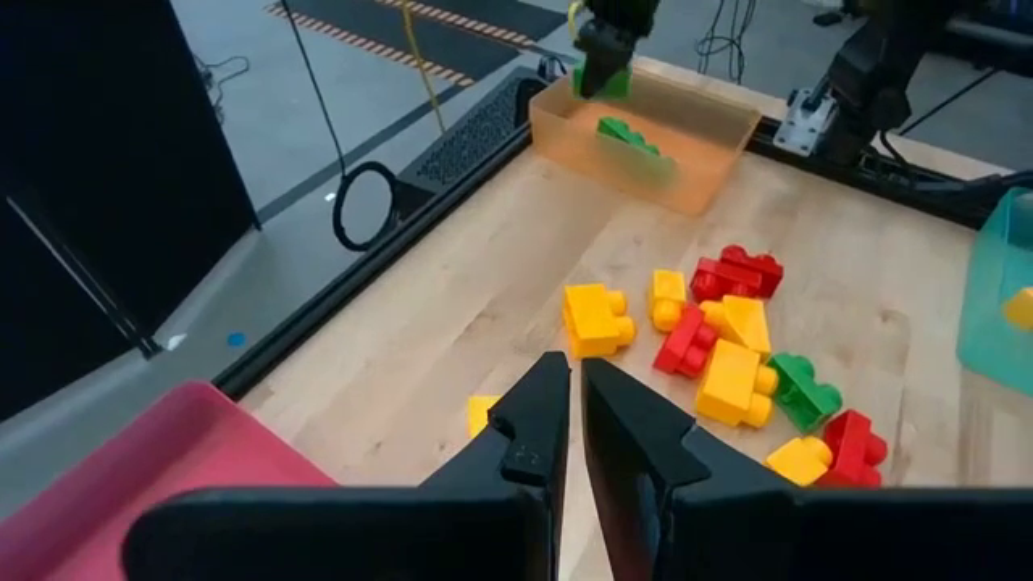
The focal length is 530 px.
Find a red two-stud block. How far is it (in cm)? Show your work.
Position in the image: (762, 263)
Edges: (733, 246), (777, 286)
Apparent span = √((777 − 733)² + (286 − 246)²) = 59 px
Real span ≈ 6.2 cm
Depth = focal length × real span / apparent span = 530 × 6.2 / 59 = 55.7 cm
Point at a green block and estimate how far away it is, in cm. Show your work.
Position in the image: (809, 401)
Edges: (779, 408), (813, 375)
Apparent span = √((813 − 779)² + (408 − 375)²) = 47 px
Real span ≈ 4.0 cm
Depth = focal length × real span / apparent span = 530 × 4.0 / 47 = 45.1 cm
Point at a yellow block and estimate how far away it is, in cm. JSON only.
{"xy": [801, 460], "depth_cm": 40.0}
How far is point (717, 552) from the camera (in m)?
0.05
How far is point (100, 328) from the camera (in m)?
1.33
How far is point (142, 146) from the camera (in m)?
1.29
